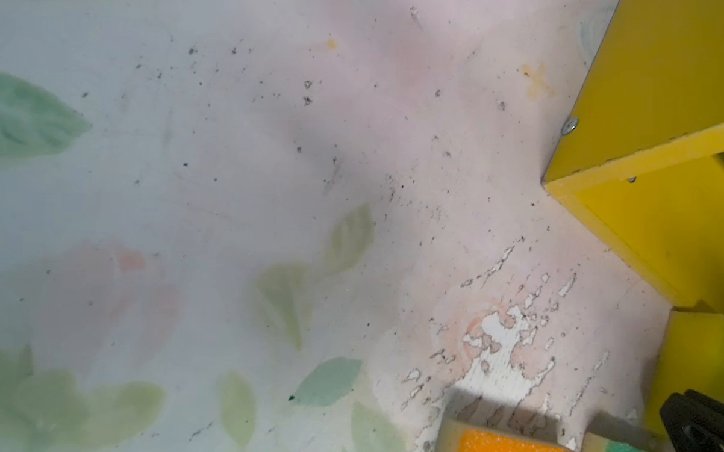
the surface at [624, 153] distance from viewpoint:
6.1 inches
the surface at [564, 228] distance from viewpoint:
8.2 inches
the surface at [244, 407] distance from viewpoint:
6.1 inches
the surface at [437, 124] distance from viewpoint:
7.6 inches
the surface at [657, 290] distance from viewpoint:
8.7 inches
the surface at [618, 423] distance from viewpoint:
7.9 inches
